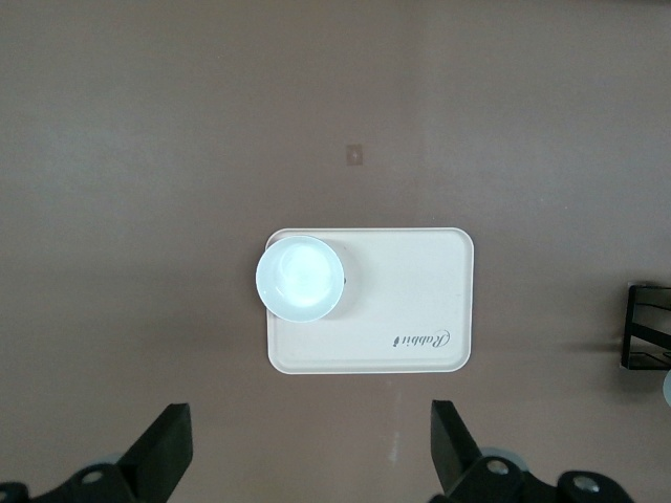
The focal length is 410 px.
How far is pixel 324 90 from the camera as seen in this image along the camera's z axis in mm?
577

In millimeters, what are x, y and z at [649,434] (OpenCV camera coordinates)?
(495, 284, 643)

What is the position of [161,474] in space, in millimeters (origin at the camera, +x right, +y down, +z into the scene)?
(-55, 68, 125)

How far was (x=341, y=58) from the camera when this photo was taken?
57.3 centimetres

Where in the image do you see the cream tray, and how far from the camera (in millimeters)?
[418,305], 612 millimeters

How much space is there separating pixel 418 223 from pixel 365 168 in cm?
11.3

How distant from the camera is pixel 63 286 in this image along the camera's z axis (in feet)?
1.965

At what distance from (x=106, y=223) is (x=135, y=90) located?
0.642 feet

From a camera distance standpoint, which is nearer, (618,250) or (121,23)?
(121,23)

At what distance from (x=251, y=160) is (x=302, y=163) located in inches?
2.92

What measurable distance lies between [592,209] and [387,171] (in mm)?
314

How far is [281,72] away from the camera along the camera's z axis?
0.574 metres

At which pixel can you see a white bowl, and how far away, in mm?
(300,278), 587 mm

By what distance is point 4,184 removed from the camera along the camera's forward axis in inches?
22.90

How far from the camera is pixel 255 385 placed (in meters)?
0.621

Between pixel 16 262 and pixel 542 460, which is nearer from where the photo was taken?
pixel 16 262

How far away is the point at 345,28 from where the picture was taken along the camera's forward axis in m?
0.569

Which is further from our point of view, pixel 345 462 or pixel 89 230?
pixel 345 462

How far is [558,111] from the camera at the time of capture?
1.926 feet
